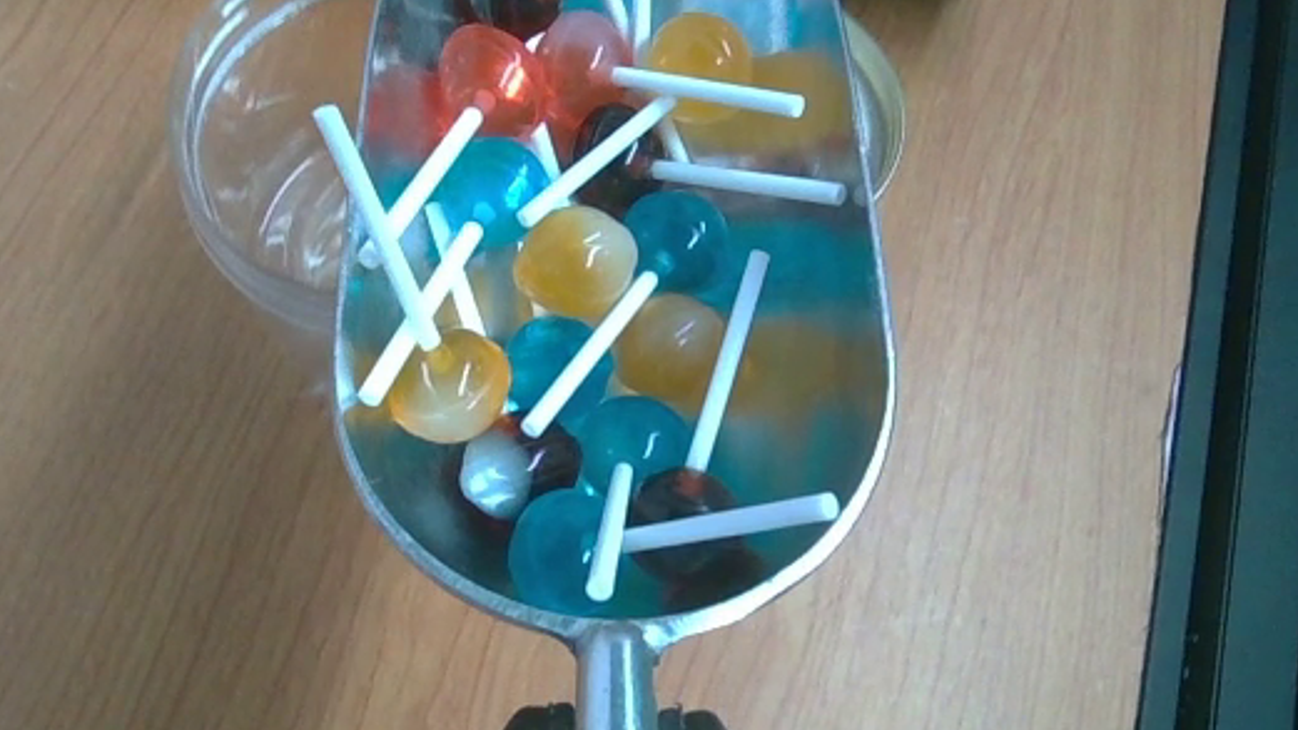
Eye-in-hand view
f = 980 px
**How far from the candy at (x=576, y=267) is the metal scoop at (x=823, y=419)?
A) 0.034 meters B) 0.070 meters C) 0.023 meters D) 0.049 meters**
A) 0.034 meters

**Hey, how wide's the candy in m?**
0.013 meters

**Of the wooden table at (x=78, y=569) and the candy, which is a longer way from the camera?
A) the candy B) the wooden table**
B) the wooden table

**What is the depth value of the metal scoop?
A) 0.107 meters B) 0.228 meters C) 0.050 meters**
A) 0.107 meters

